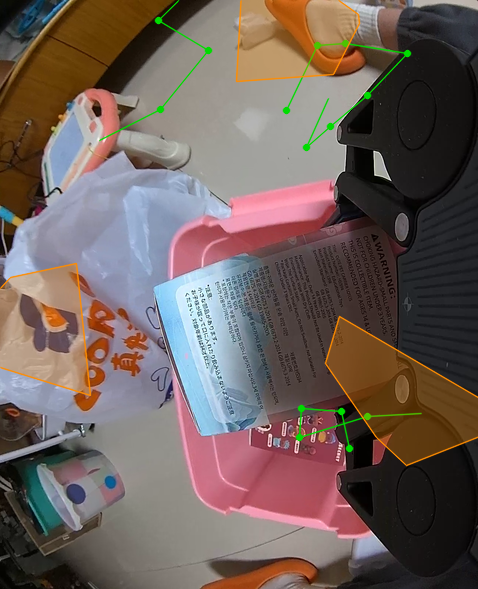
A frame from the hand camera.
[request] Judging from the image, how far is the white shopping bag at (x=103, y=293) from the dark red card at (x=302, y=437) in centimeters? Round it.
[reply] It comes to 26 cm.
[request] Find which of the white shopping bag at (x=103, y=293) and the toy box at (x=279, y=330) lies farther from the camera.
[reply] The more distant is the white shopping bag.
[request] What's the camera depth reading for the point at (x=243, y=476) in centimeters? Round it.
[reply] Maybe 26 cm.
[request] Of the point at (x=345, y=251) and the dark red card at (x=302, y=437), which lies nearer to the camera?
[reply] Closer: the point at (x=345, y=251)
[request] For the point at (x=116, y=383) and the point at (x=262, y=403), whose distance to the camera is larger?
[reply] The point at (x=116, y=383) is deeper.
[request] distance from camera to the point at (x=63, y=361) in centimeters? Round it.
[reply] Close to 26 cm.
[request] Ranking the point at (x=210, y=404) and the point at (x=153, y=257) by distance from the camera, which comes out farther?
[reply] The point at (x=153, y=257) lies farther out.
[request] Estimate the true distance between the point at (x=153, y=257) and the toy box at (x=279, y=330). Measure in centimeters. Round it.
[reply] I get 27 cm.
